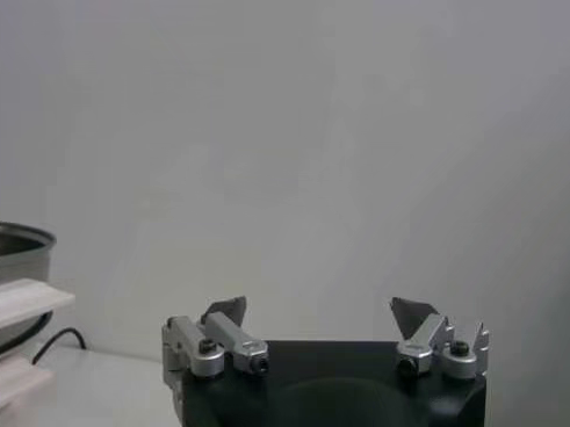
Operator: What's the spatial distance between the spot at (361, 166) and the spot at (316, 361) (inches)? Number only.
Robot: 17.2
Operator: Along the viewing direction, how far away is the spot at (538, 326) (inches)? Number only.
Robot: 20.8
Operator: Guess how far the spot at (316, 361) is from the lens. [inches] Number only.
Robot: 6.1
